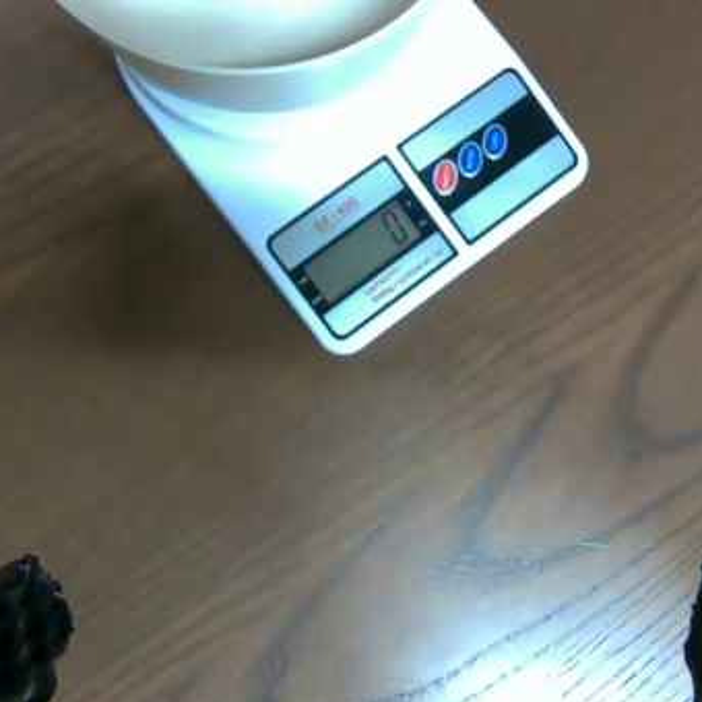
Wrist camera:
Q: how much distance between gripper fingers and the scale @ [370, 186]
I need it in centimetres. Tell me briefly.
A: Close to 23.4cm.
